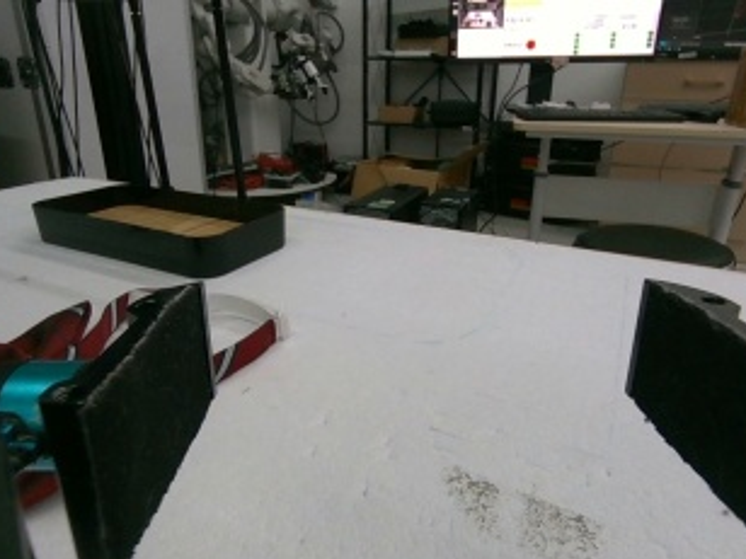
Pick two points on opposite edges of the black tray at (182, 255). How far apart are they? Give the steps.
Actual span ≈ 20.0 cm
Edge pixels: (36, 214), (281, 246)
Apparent span = √((281 - 36)² + (246 - 214)²) = 247 px
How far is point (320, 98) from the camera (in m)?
3.503
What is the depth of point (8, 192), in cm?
60.5
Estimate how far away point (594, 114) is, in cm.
142.3
